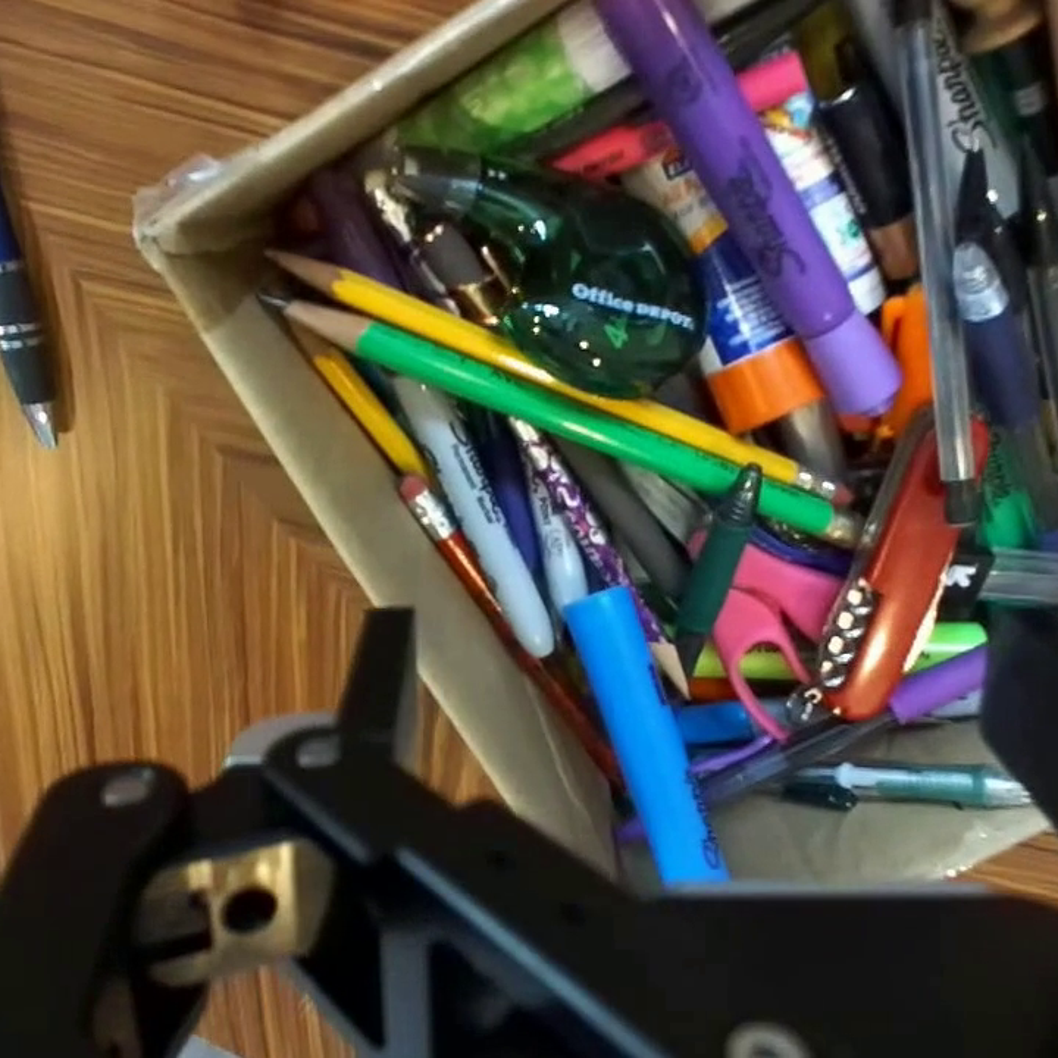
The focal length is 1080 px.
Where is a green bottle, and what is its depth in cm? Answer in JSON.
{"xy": [601, 313], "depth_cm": 24.2}
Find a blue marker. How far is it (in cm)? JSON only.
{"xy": [601, 619], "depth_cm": 27.2}
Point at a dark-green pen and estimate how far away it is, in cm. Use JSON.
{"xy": [732, 519], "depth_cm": 26.7}
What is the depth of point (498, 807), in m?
0.100
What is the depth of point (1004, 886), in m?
0.382
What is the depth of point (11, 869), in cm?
9.8
